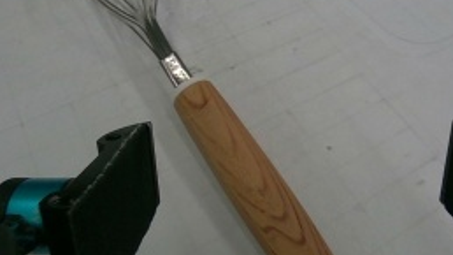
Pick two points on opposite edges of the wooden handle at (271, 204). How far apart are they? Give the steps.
Actual size ≈ 2.2 cm
Edge pixels: (245, 223), (292, 191)
Size in the image = sqrt((292 - 245)^2 + (223 - 191)^2) = 57 px
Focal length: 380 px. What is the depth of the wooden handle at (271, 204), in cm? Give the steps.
Depth = focal length * actual size / size in the image = 380 * 2.2 / 57 = 14.7 cm
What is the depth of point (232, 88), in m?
0.202
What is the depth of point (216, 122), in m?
0.164
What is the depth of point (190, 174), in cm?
17.4
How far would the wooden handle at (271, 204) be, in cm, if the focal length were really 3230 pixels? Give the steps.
Depth = focal length * actual size / size in the image = 3230 * 2.2 / 57 = 124.7 cm
